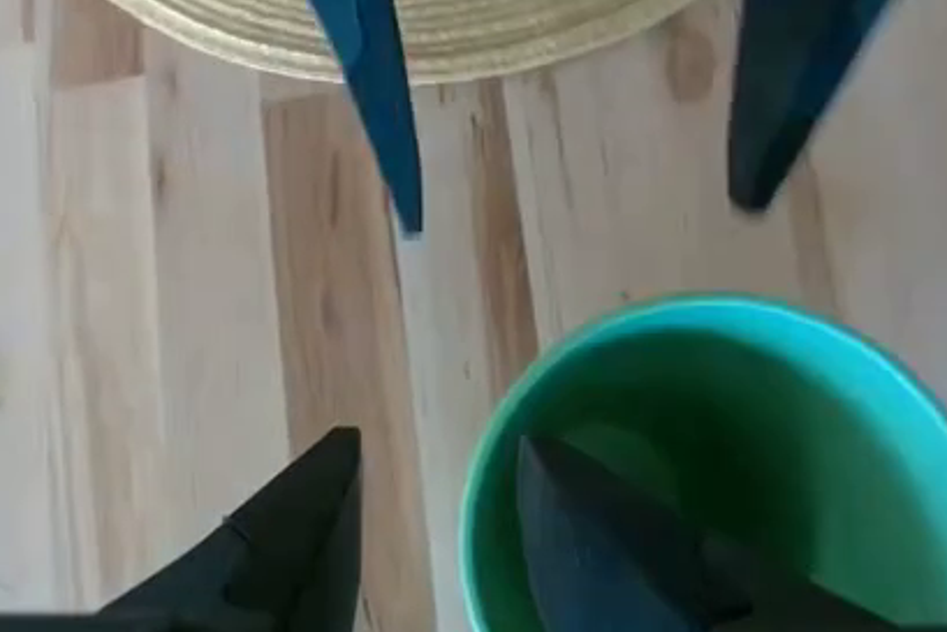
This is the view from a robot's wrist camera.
**Give the horizontal offset in the image from the fingertips to the green cup at (813, 415).**
7.5 cm right

**Quick check: fingertips to the green cup at (813, 415), along the approach axis, how far?**
around 3.8 cm

